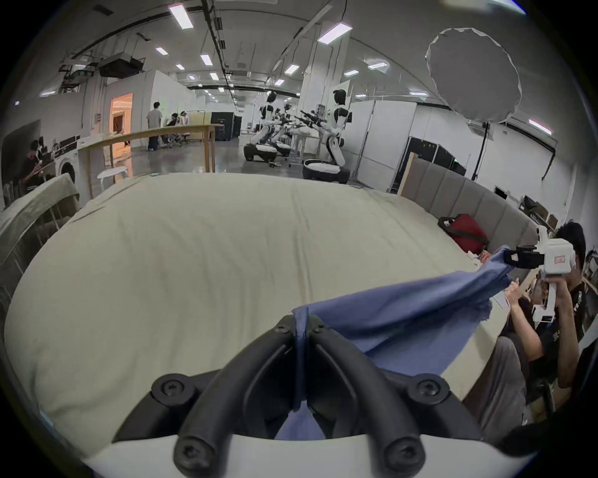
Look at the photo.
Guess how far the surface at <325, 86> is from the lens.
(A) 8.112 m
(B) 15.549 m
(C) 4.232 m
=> (C) 4.232 m
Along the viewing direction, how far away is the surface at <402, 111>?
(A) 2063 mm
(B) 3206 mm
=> (A) 2063 mm
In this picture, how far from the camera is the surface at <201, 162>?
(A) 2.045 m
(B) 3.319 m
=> (B) 3.319 m
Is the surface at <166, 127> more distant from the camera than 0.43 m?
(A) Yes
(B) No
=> (A) Yes
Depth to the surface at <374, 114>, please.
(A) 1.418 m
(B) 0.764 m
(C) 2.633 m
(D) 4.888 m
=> (C) 2.633 m
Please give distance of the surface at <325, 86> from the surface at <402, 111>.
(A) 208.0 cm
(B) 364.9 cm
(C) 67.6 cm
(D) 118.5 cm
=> (B) 364.9 cm
